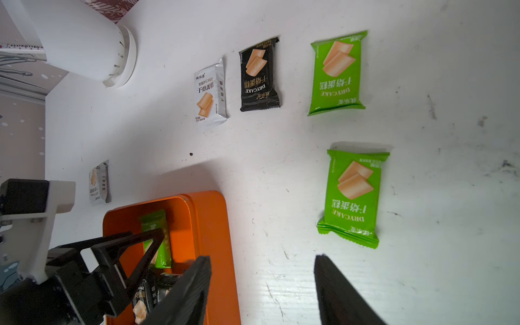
Does aligning the hand with the green cookie packet at pixel (338, 52) involve moving right? True or false?
True

You're trying to reach the white packet at pixel (210, 90). Move left or right?
Left

Would the gripper still be short of the green cookie packet at pixel (338, 52) after advancing 9.2 cm in the direction it points? True or false?
True

Gripper needs to face the black packet at pixel (259, 93). What's the shift across and up/down?
Left 0.3 cm, up 5.8 cm

what is distance of the white packet at pixel (210, 90) to the camera
25.3 cm

Tell me how much farther the gripper must advance to line up with the black packet at pixel (259, 93).
16.8 cm

Where is the green cookie packet at pixel (338, 52) vertically relative to where my hand is pointing, in the wrist camera image?
Up 9.7 cm

